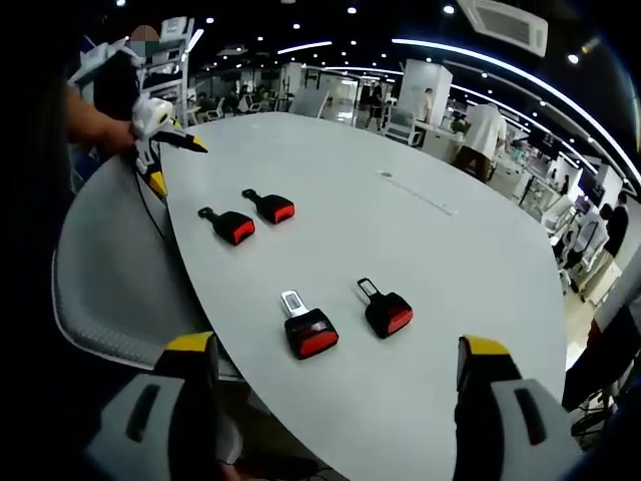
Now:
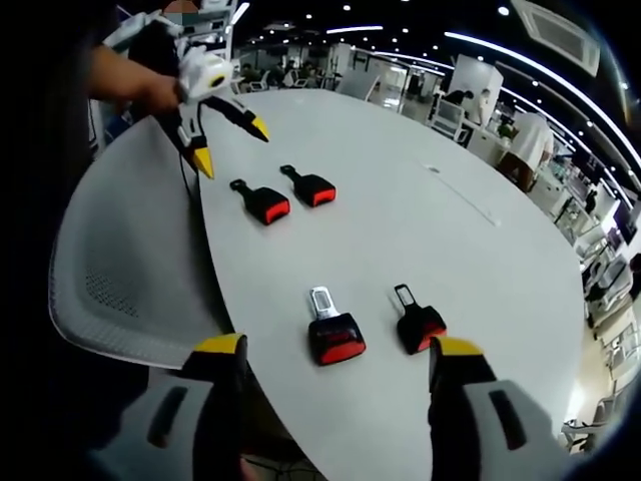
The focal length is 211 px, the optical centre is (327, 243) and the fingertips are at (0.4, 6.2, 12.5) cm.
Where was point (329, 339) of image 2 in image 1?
[304, 333]
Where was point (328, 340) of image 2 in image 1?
[303, 334]
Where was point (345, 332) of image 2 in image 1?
[316, 325]
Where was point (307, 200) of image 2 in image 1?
[270, 218]
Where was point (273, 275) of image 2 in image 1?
[247, 286]
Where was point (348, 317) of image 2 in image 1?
[317, 312]
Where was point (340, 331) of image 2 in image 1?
[312, 325]
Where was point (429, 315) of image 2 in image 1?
[393, 300]
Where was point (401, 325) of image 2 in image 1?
[368, 313]
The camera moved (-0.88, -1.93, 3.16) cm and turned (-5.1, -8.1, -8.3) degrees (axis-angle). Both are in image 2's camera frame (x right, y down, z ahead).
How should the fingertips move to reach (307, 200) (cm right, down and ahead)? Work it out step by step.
In image 1: (270, 218)
Lens distortion: small
Without the rotation = (270, 218) rotated by (5.1, 8.1, 8.3) degrees = (306, 194)
Parallax in y = 194 - 200 = -6 px, too small to triangulate
Estimated depth ≈ 35.5 cm
Right of the camera = (x - centre x) · depth / focal length = (307 - 327) · 35.5 / 211 = -3.4 cm
Down from the camera = (y - centre y) · depth / focal length = (200 - 243) · 35.5 / 211 = -7.2 cm
Offset = (right, down, depth) - fingertips = (-3.4, -7.2, 35.5) - (0.4, 6.2, 12.5) = (-3.8, -13.4, 23.0) cm
Is that point where the fingertips would close? no
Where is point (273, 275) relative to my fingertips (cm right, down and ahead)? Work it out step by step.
In image 1: (247, 286)
Lens distortion: too large to triangulate
Estimated depth ≈ 25.9 cm
Right of the camera ≈ -6.8 cm
Down from the camera ≈ 3.9 cm
Offset = (right, down, depth) - fingertips = (-6.8, 3.9, 25.9) - (0.4, 6.2, 12.5) = (-7.2, -2.3, 13.4) cm
Is that point where the fingertips would close? no
